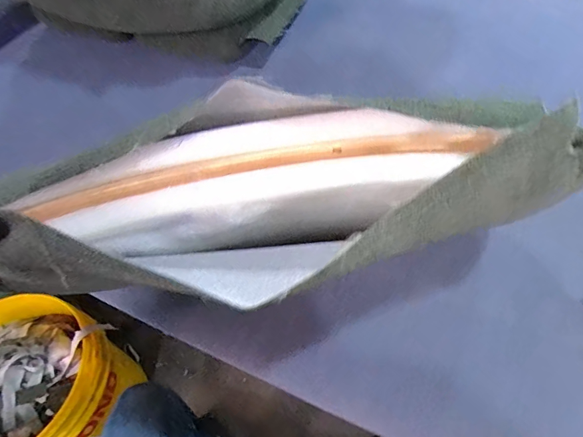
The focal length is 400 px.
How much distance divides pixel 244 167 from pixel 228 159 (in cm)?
1.1

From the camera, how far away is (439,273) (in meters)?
0.395

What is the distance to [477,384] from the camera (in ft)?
1.146

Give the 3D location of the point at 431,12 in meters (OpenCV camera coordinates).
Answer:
(0.225, -0.328, 0.630)

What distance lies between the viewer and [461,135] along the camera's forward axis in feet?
0.788

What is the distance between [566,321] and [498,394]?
9.6 cm

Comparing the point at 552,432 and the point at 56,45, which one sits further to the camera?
the point at 56,45

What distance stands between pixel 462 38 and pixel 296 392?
21.96 inches

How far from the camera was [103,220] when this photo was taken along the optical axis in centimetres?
25.0

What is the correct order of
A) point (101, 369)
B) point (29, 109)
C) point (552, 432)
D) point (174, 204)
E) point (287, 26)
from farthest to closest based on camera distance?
point (101, 369) > point (29, 109) > point (287, 26) > point (552, 432) > point (174, 204)

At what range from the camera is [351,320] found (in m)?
0.385

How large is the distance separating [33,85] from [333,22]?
0.501 meters

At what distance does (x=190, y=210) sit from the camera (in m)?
0.248

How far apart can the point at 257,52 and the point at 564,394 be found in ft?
1.805

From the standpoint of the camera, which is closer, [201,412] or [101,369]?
[101,369]

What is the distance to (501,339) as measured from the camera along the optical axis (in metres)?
0.361

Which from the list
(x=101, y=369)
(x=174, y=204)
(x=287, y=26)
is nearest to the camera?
(x=174, y=204)

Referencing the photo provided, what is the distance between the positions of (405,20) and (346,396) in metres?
0.559

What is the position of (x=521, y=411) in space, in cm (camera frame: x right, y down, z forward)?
(19.8, 16.6, 33.4)

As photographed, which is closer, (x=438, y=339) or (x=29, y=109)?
(x=438, y=339)

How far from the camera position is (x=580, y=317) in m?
0.357

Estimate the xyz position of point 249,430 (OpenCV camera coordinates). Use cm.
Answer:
(-10.3, 54.0, 103.6)

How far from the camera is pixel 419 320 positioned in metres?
0.379
